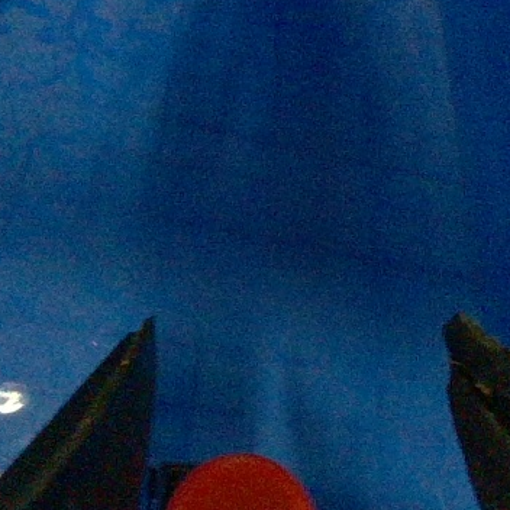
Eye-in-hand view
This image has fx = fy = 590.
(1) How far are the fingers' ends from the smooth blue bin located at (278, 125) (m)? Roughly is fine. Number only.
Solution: 0.26
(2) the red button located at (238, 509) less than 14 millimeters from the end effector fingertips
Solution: nope
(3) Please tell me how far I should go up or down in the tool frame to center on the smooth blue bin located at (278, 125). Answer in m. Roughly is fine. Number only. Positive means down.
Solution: 0.06
